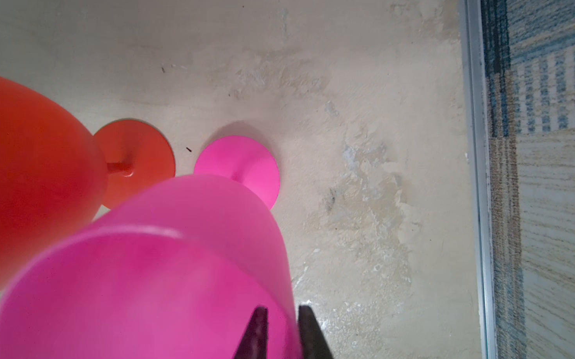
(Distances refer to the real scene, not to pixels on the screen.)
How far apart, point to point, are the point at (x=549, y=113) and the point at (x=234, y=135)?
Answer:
Straight line: 290 mm.
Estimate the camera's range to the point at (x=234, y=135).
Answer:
Roughly 231 mm.
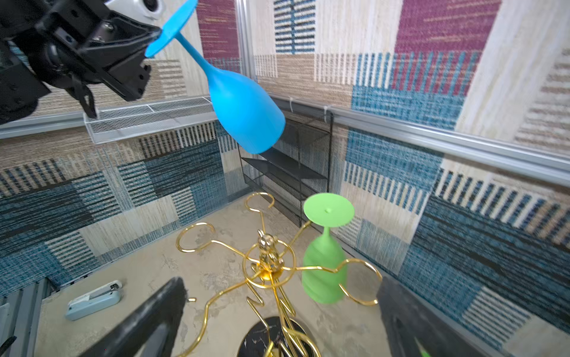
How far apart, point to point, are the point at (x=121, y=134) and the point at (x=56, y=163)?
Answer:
Straight line: 184 mm.
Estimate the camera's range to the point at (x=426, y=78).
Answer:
Roughly 367 mm.
